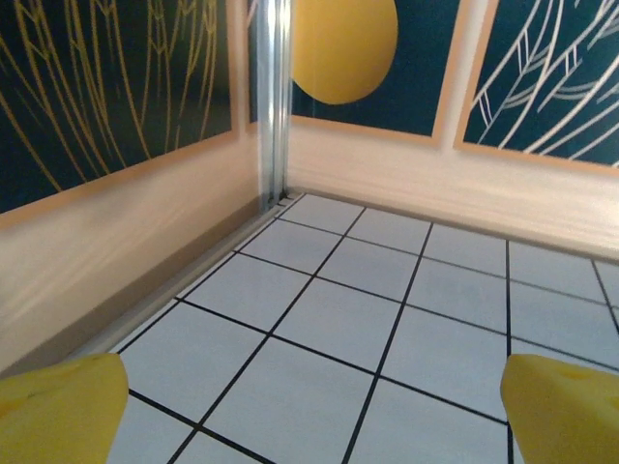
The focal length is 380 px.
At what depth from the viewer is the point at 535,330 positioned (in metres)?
0.363

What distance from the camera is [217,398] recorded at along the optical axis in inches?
11.07

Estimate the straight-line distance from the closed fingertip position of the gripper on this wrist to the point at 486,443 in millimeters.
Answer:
234

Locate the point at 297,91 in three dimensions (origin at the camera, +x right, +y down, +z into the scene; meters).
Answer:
(-0.016, -0.217, 0.579)

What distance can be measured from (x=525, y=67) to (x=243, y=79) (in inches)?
14.01

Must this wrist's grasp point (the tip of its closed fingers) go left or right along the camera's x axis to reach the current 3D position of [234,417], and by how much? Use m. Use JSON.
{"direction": "left", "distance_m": 0.053}

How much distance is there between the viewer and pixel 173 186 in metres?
0.450

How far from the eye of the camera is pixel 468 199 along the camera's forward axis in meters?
0.535

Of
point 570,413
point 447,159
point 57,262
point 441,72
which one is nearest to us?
point 570,413

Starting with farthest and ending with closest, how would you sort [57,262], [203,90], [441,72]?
1. [441,72]
2. [203,90]
3. [57,262]

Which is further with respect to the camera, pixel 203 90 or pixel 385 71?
pixel 385 71

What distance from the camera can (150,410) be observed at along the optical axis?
27.0cm

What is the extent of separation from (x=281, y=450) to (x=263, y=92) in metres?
0.469

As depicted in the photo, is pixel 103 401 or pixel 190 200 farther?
pixel 190 200

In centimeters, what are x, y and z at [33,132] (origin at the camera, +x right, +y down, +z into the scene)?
(-21.1, -7.8, 29.1)

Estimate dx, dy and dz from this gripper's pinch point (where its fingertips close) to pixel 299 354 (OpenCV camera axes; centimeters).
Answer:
(-0.8, 6.7, 22.9)

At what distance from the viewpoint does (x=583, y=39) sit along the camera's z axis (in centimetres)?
41.7

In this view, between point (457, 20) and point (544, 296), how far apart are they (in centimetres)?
33.6

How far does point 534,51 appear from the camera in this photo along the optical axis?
439mm

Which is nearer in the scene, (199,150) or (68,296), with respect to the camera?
(68,296)

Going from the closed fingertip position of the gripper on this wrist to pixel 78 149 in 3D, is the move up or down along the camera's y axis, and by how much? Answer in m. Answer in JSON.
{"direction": "up", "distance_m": 0.108}

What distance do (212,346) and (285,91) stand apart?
1.296 feet

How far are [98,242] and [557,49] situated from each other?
536 millimetres

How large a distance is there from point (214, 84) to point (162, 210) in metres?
0.169

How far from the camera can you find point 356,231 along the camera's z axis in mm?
514

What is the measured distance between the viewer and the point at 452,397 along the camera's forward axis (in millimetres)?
292

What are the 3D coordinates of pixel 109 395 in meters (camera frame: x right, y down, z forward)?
(-0.045, 0.037, 0.087)
